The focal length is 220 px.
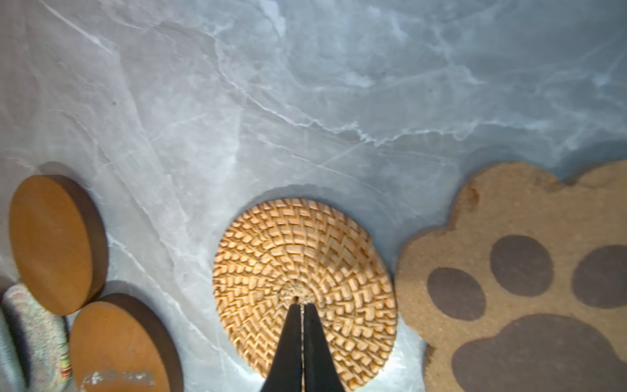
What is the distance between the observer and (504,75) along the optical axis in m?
0.090

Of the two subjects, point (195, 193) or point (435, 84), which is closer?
point (435, 84)

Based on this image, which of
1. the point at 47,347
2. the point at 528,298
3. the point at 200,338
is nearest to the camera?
the point at 528,298

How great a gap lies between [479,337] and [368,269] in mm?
52

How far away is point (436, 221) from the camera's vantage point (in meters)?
0.102

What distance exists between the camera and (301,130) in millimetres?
117

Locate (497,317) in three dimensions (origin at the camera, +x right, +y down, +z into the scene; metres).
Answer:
(0.080, 0.050, 0.092)

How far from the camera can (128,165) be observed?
0.158m

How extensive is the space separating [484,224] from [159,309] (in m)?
0.206

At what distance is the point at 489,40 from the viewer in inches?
3.55

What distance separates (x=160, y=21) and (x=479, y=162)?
0.194 metres

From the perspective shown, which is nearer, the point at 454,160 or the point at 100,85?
the point at 454,160

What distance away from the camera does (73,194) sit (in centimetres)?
16.7

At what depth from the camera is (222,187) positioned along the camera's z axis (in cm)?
13.5

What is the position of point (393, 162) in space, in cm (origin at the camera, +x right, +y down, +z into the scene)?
(4.2, -1.2, 10.5)

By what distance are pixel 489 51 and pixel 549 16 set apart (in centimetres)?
2.1

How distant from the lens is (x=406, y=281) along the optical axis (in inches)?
4.02
